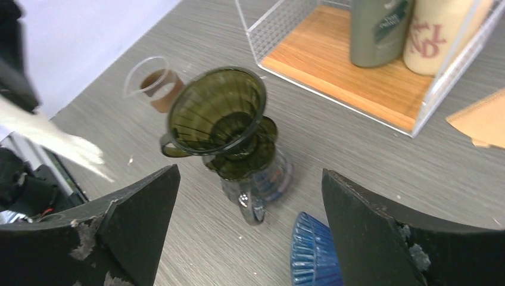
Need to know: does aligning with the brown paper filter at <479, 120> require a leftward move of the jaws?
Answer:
no
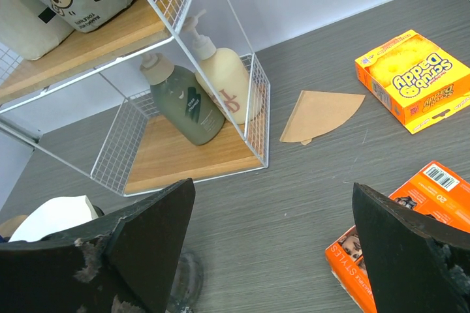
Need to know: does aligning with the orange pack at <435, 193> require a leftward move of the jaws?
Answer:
no
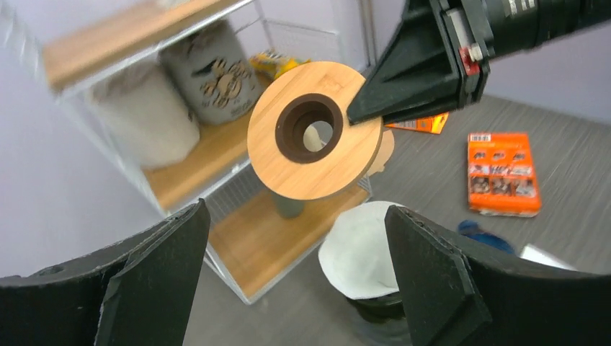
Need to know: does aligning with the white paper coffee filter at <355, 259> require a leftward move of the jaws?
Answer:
no
